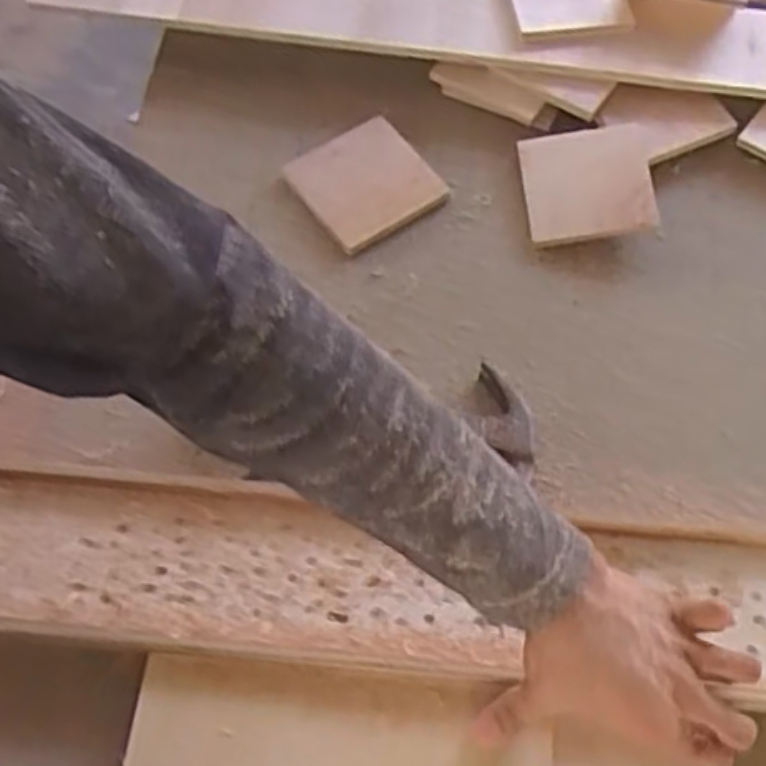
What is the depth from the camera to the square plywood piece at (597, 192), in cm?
75.9
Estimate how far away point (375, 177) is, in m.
0.769
